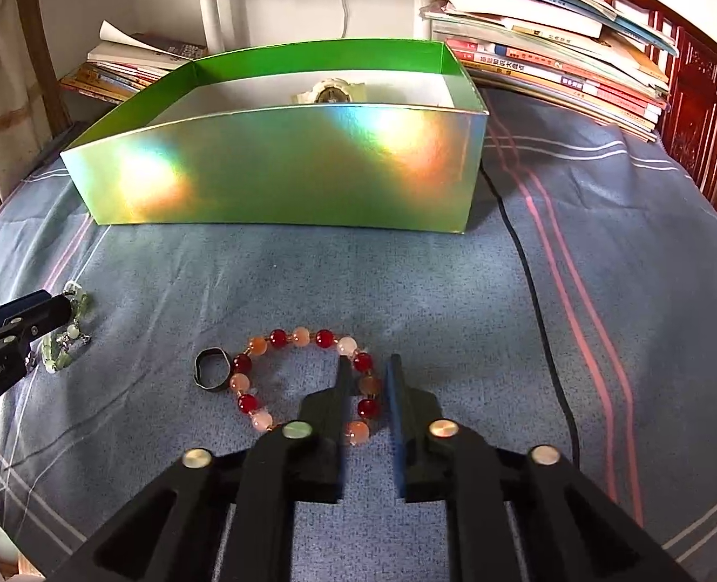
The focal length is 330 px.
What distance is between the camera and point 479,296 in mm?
153

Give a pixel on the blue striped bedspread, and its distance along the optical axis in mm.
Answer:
(484, 308), 148 mm

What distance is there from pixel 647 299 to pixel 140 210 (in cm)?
33.3

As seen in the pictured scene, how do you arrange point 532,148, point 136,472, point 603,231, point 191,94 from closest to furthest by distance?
point 136,472
point 603,231
point 532,148
point 191,94

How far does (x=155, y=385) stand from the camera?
0.426 feet

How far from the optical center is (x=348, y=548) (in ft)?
0.294

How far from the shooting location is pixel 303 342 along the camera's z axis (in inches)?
5.58

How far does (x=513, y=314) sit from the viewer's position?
14.5 cm

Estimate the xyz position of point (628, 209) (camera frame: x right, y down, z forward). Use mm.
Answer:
(211, -63, 191)

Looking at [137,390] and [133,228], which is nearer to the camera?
[137,390]

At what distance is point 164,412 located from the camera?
122 millimetres

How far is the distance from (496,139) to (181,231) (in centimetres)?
25.6

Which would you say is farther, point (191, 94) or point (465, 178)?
point (191, 94)

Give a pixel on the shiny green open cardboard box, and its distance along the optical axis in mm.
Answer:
[279, 172], 159 mm

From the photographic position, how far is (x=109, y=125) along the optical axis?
19.1 cm

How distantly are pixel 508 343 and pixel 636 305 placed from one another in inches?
3.67

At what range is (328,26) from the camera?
1.454 ft

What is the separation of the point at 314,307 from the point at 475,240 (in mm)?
95

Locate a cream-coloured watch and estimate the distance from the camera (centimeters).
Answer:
[330, 92], 24.8 centimeters

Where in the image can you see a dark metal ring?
(211, 369)

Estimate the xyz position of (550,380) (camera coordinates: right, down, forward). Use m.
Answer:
(0.083, 0.039, 0.123)
